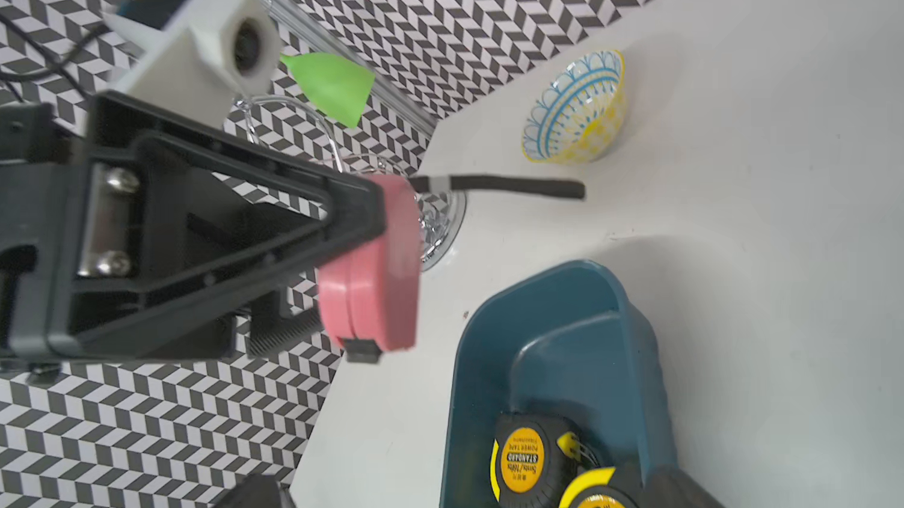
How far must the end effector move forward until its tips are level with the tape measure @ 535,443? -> 0.129 m.
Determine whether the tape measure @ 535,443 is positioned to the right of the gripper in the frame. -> Yes.
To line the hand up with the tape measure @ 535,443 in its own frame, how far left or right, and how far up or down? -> Right: 0.067 m; down: 0.144 m.
